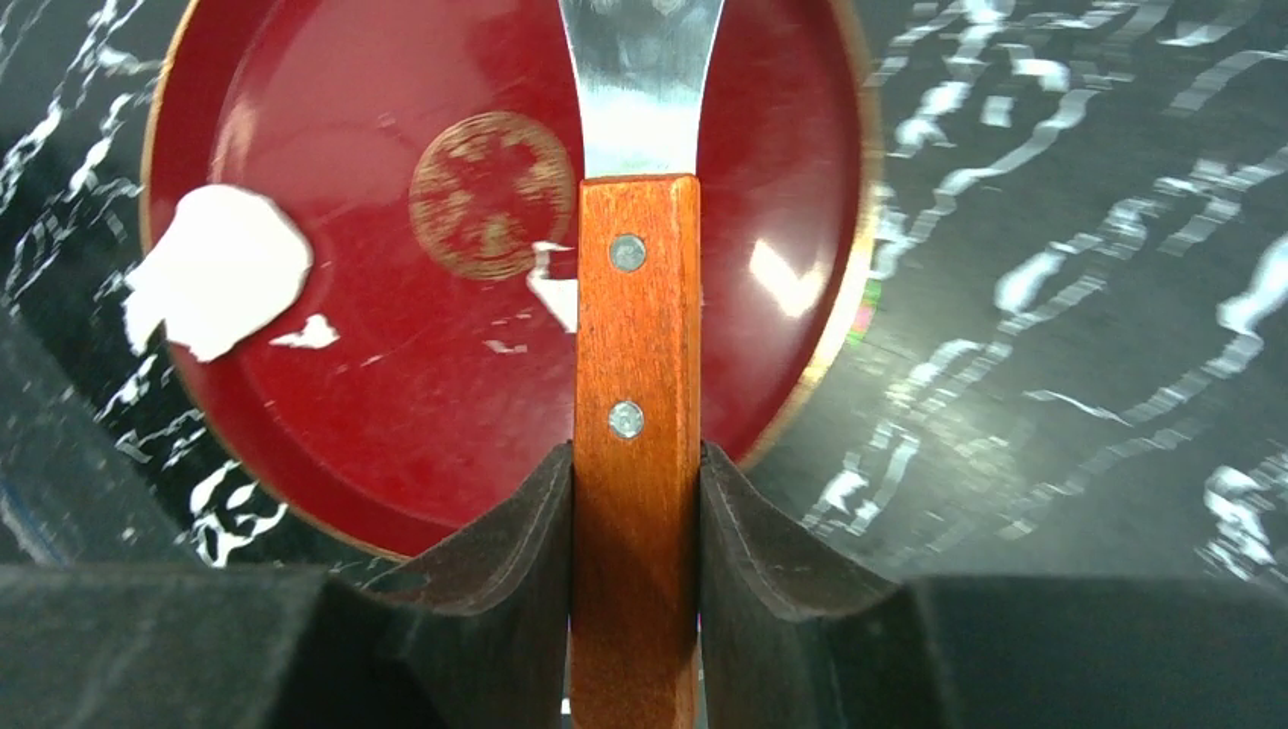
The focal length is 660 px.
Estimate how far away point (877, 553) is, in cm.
24.9
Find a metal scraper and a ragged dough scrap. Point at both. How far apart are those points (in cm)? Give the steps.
Metal scraper: at (641, 41), depth ≈ 12.0 cm
Ragged dough scrap: at (216, 280), depth ≈ 27.7 cm
Offset across the image ≈ 18.3 cm
Depth offset = 27.7 − 12.0 = 15.7 cm
Straight-line distance = √(offset across the image² + depth offset²) = √(18.3² + 15.7²) = 24.1 cm
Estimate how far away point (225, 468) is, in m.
0.305
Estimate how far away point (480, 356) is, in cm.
27.6
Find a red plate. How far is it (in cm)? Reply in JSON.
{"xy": [381, 113], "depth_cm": 28.4}
